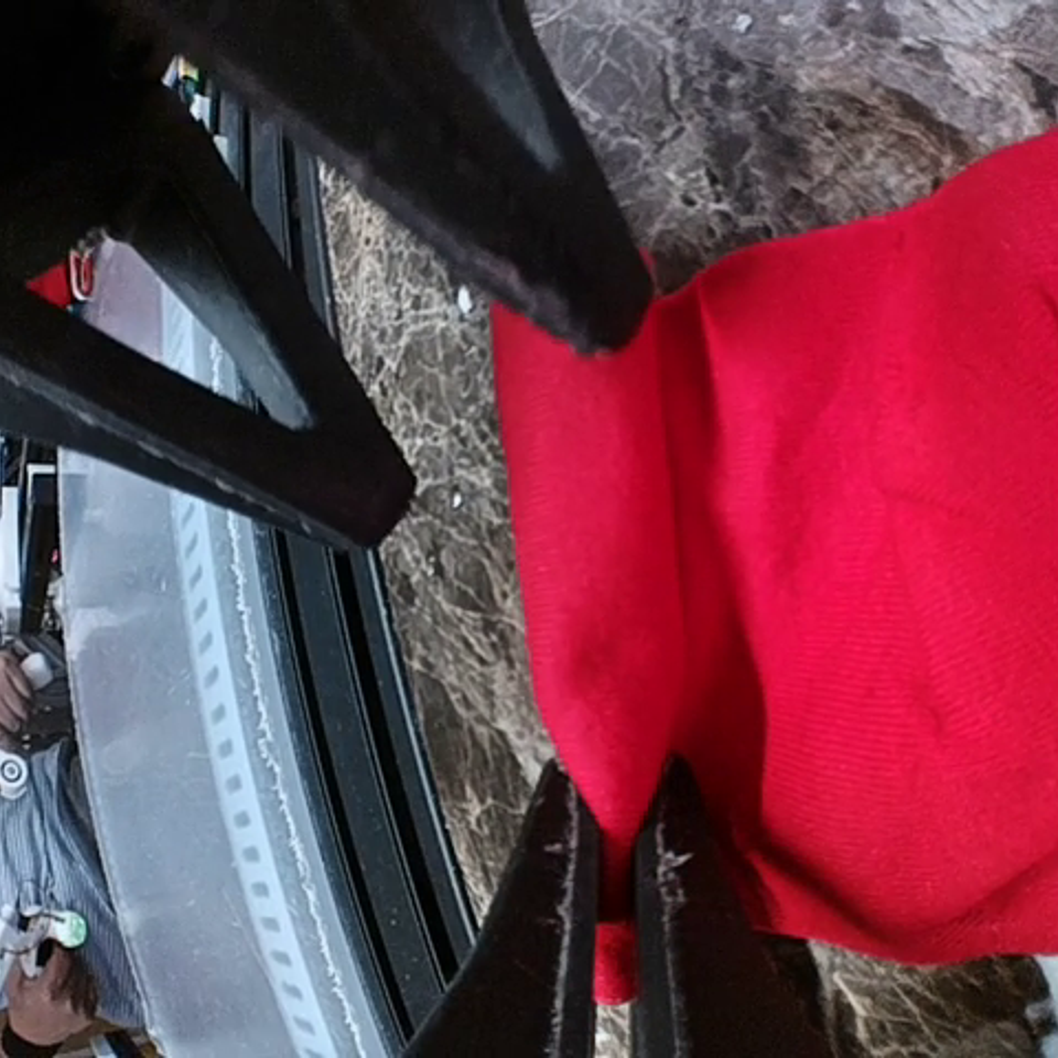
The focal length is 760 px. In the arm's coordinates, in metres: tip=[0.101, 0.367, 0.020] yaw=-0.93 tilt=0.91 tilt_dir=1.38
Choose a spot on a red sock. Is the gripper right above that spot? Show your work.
Red sock: pixel (931, 530)
Going straight down, the gripper lands at: (618, 800)
Offset right in the image ≈ 0.033 m
Offset up in the image ≈ 0.029 m
Image right, in the arm's axes = (cos(yaw), sin(yaw)) = (cos(-0.93), sin(-0.93)) = (0.598, -0.802)
Image up, in the arm's axes = (-sin(yaw), cos(yaw)) = (0.802, 0.598)
Move = offset right · image right + offset up · image up = 0.033 · (0.598, -0.802) + 0.029 · (0.802, 0.598) = (0.043, -0.009) m
New position = tip + move = (0.101, 0.367) + (0.043, -0.009) = (0.144, 0.358) m
Distance to move = √(0.043² + (-0.009)²) = 0.044 m
Lined up (within 0.02 m)? 0.044 ≥ 0.02, so no
